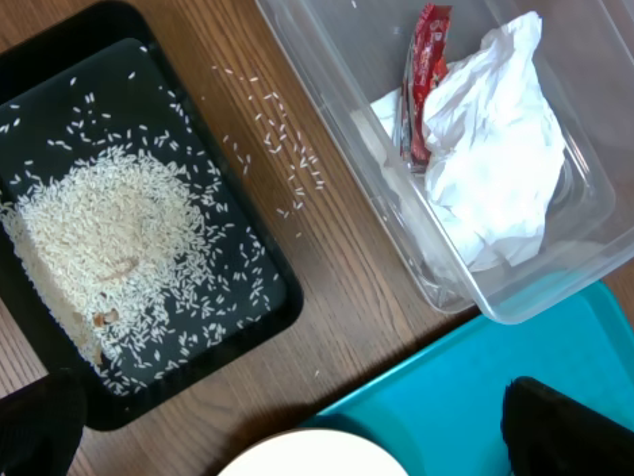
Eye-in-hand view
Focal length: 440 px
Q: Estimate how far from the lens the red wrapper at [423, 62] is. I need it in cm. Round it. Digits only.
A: 35
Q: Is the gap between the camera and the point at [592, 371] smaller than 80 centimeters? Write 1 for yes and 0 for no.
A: 1
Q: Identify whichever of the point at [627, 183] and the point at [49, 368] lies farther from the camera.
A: point at [627, 183]
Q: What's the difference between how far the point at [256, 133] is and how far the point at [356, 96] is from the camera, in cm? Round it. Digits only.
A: 7
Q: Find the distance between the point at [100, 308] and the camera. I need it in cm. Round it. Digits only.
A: 34
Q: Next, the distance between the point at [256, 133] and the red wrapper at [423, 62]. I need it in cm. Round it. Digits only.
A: 14
